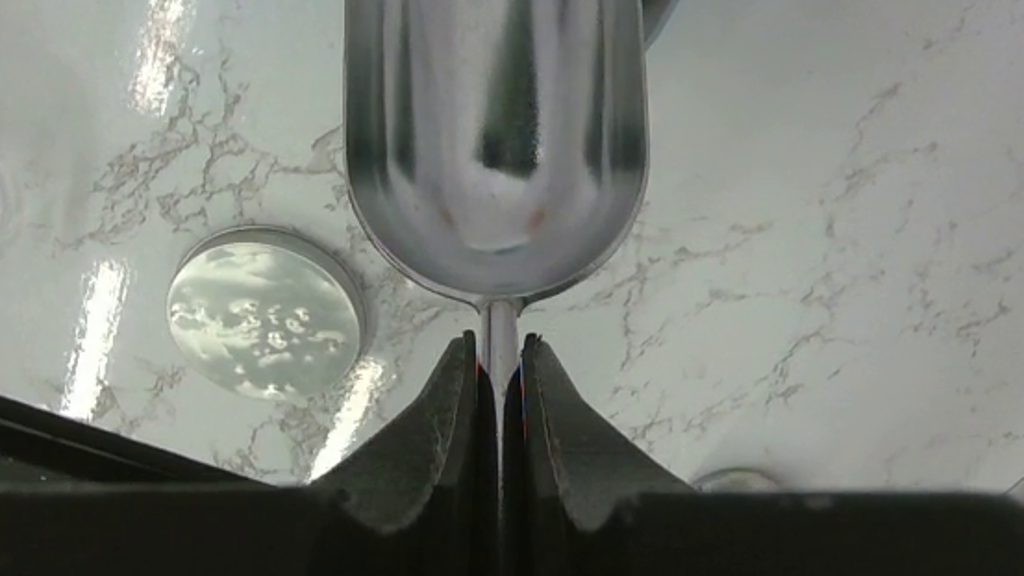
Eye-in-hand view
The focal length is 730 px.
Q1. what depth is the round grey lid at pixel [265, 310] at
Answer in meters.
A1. 0.309 meters

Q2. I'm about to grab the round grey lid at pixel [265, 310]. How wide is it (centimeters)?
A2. 8.3 centimeters

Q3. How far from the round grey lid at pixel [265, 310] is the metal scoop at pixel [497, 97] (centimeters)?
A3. 22.2 centimeters

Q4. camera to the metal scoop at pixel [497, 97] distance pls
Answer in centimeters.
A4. 11.8 centimeters

